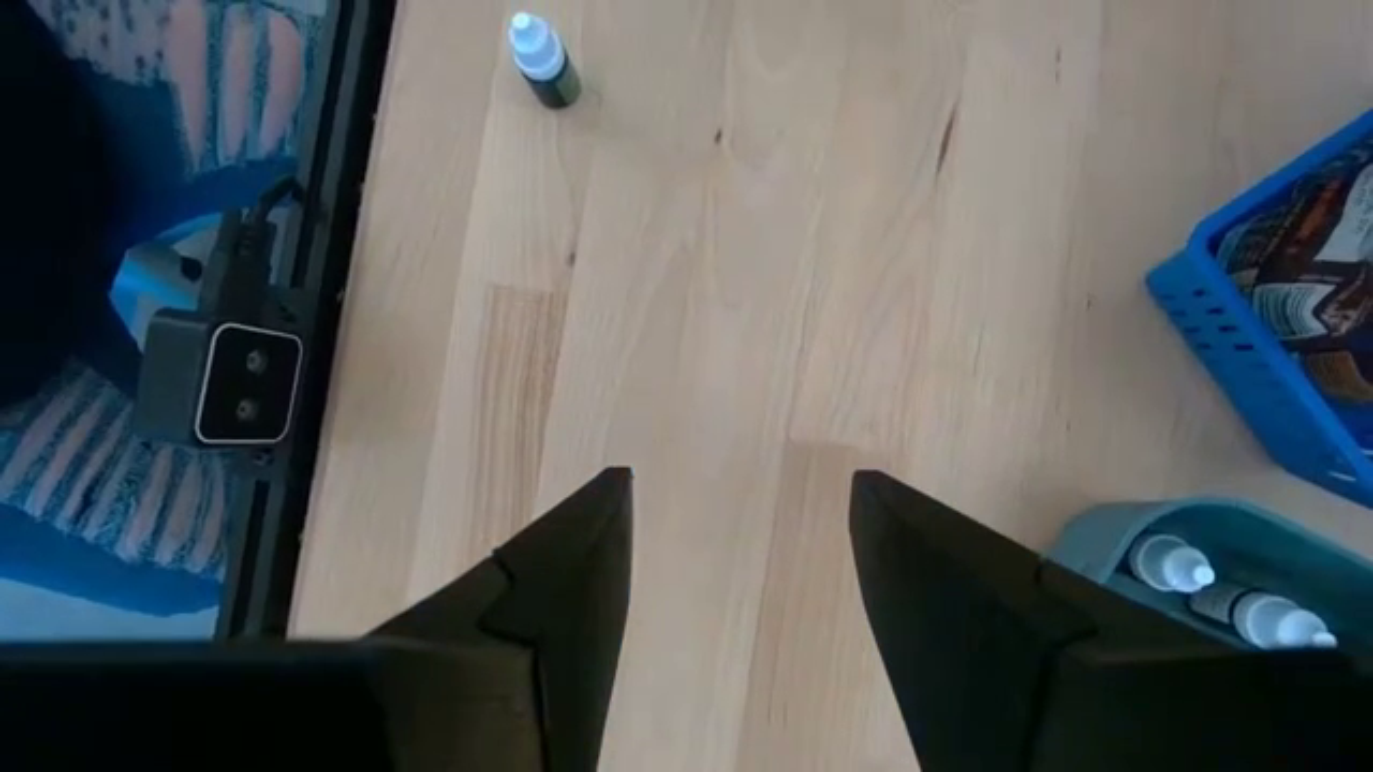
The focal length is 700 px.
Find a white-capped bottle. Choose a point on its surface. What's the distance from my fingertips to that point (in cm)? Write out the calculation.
Where the fingertips would meet: pixel (751, 500), depth ≈ 10.9 cm
White-capped bottle: pixel (1170, 565), depth ≈ 21.6 cm
Ahead = object depth - fingertip depth = 21.6 - 10.9 = 10.7 cm
Right of the fingertips ≈ 14.2 cm
Down from the fingertips ≈ 3.9 cm
Straight-line distance = sqrt(ahead^2 + right^2 + down^2) = sqrt(10.7^2 + 14.2^2 + 3.9^2) = 18.2 cm
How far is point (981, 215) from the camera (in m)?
0.268
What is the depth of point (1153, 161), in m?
0.263
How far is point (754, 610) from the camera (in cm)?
27.1
